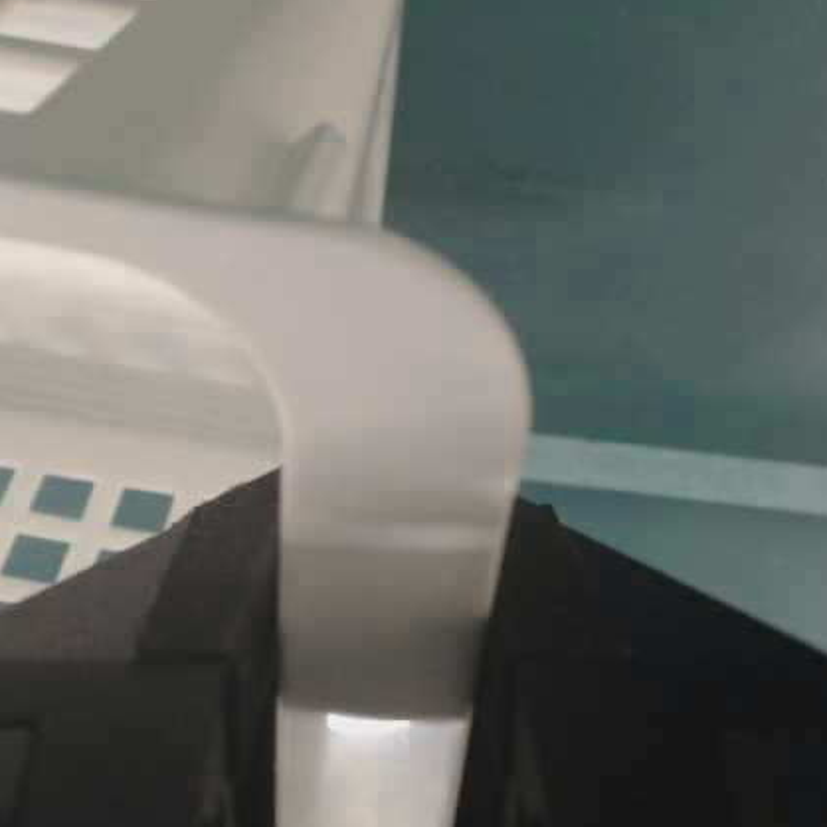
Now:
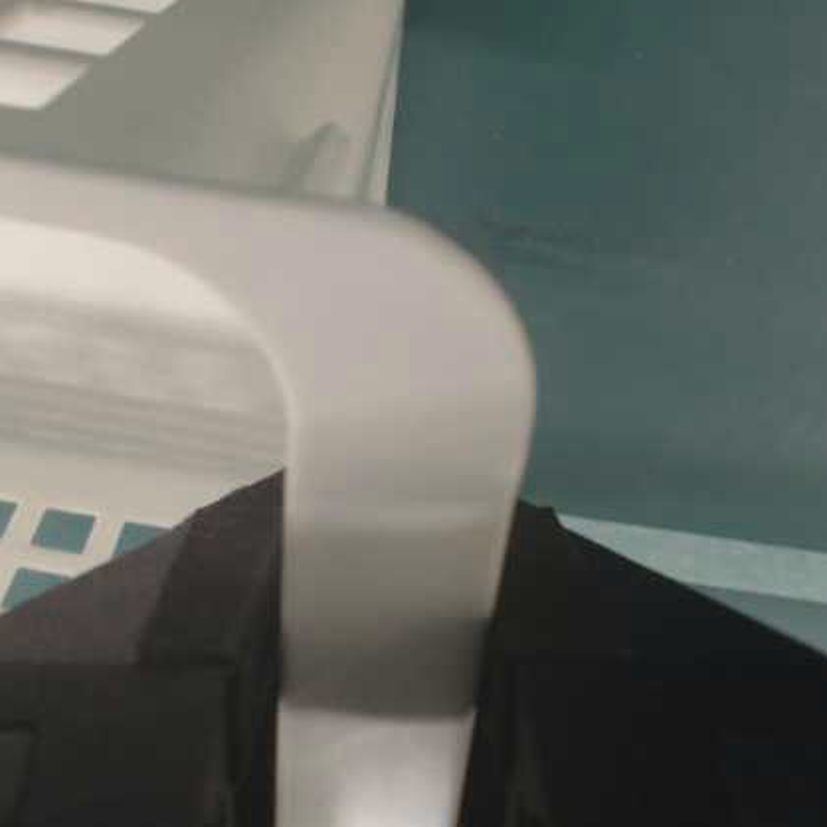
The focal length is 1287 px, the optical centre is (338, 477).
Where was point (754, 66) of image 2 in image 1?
[723, 17]
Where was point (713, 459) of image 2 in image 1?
[693, 380]
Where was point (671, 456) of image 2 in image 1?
[655, 378]
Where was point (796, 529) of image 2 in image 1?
[769, 442]
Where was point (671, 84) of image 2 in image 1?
[650, 34]
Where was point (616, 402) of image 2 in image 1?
[605, 329]
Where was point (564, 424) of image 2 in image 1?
[558, 351]
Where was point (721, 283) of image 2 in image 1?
[697, 216]
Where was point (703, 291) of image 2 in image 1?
[681, 224]
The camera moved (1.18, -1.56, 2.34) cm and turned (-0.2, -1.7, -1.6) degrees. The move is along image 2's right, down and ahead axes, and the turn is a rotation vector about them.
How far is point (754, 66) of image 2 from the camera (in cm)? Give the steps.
Same point in image 1: (723, 17)
Lens distortion: small
Corrected for the turn = (723, 17) rotated by (0.2, 1.7, 1.6) degrees = (778, 19)
Parallax in y = 19 − 66 = -47 px
Pixels from centre = 19 − 477 = -458 px
Depth = (focal length × move down − pixels from centre × move ahead) / parallax = (1287 × (-1.56) − (-458) × 2.34) / (-47) = (-2007.72 − (-1071.72)) / (-47) = -936 / (-47) = 19.9 cm
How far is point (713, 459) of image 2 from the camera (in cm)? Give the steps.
Same point in image 1: (693, 380)
Lens distortion: small
Corrected for the turn = (693, 380) rotated by (0.2, 1.7, 1.6) degrees = (737, 385)
Parallax in y = 385 − 459 = -74 px
Pixels from centre = 385 − 477 = -92 px
Depth = (focal length × move down − pixels from centre × move ahead) / parallax = (1287 × (-1.56) − (-92) × 2.34) / (-74) = (-2007.72 − (-215.28)) / (-74) = -1792.44 / (-74) = 24.2 cm
